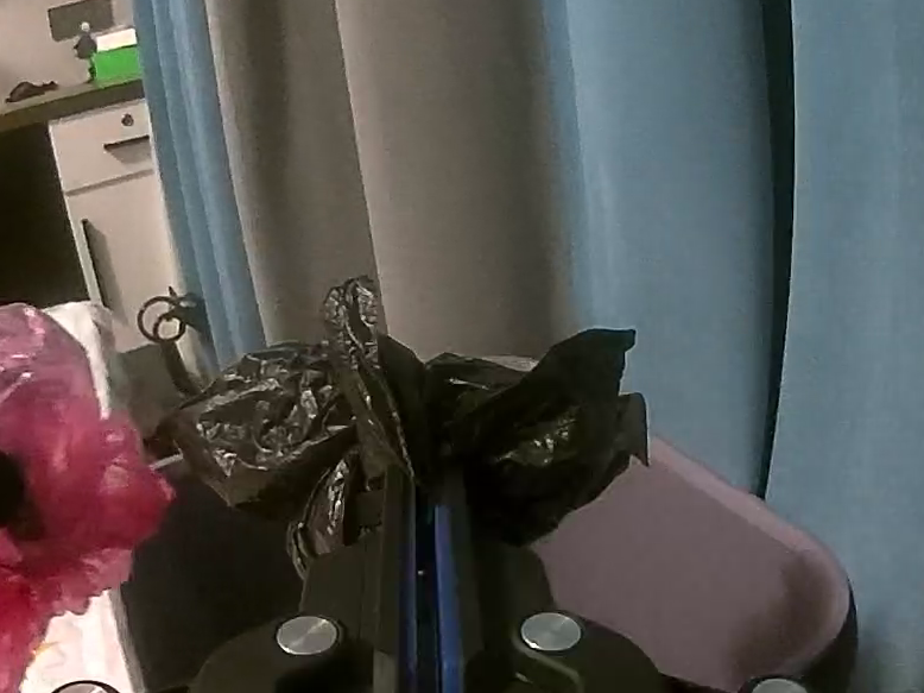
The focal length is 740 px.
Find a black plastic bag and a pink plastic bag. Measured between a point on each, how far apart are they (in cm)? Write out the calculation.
Black plastic bag: pixel (296, 428), depth: about 14.0 cm
Pink plastic bag: pixel (6, 379), depth: about 15.8 cm
Difference in the image plane: about 7.7 cm
Depth difference = 15.8 - 14.0 = 1.8 cm
Straight-line distance = sqrt(difference in the image plane^2 + depth difference^2) = sqrt(7.7^2 + 1.8^2) = 7.9 cm
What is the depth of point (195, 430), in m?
0.149
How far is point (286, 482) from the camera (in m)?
0.136
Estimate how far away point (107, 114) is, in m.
1.331
